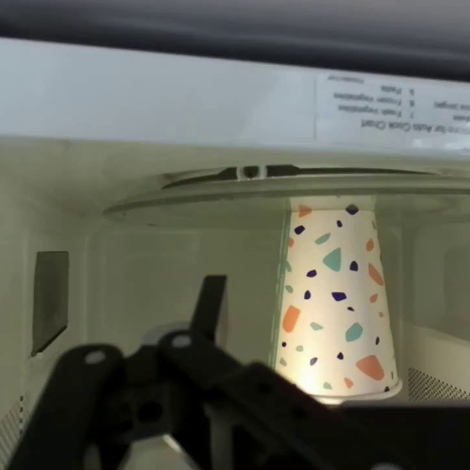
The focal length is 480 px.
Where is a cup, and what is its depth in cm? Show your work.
Location: (335, 301)
Endpoints: (279, 304), (385, 294)
Apparent span = √((385 − 279)² + (304 − 294)²) = 106 px
True span ≈ 6.4 cm
Distance = focal length × true span / apparent span = 480 × 6.4 / 106 = 29.0 cm
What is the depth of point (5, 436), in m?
0.191
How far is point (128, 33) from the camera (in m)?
0.175
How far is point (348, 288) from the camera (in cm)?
27.8
